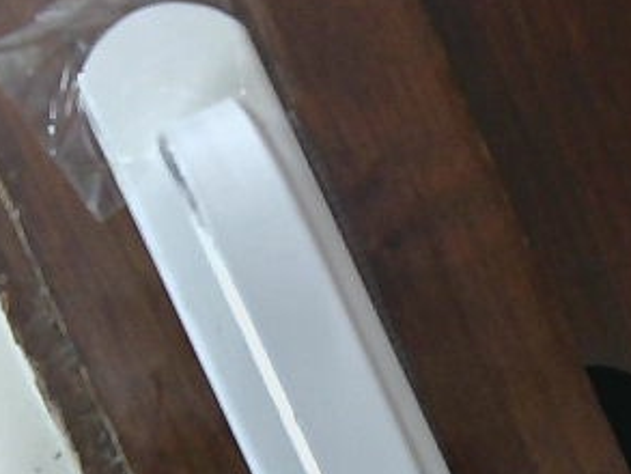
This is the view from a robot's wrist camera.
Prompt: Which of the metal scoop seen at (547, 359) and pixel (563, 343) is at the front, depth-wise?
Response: I don't see any metal scoop in this image.

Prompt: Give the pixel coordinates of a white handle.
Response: (289, 328)

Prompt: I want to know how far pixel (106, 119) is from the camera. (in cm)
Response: About 17.2 centimetres

